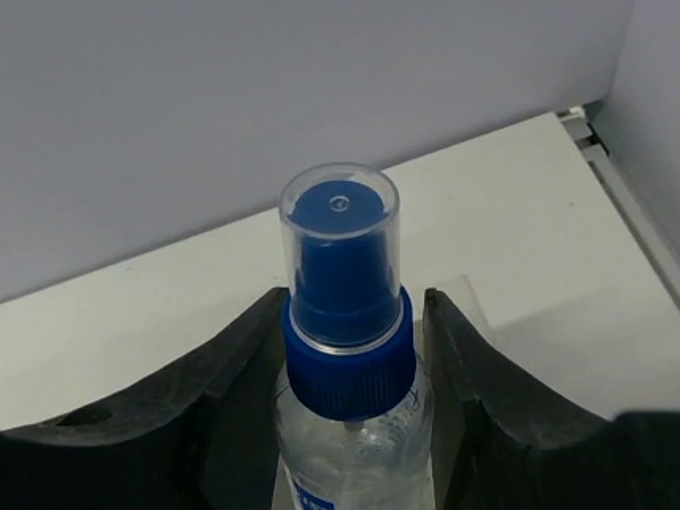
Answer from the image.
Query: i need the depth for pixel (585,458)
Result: about 1.6 inches
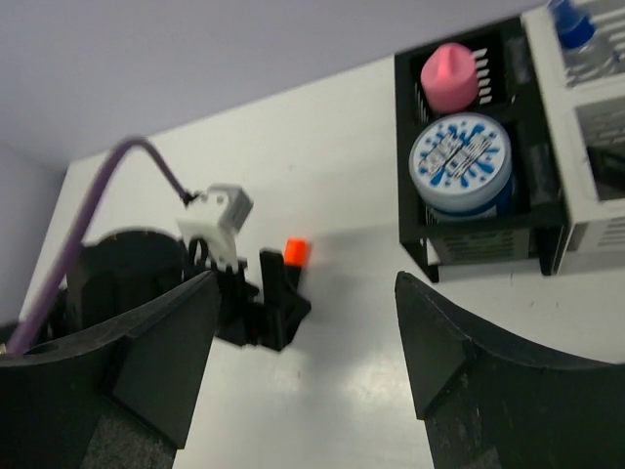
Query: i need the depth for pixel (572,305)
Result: about 13.0 inches
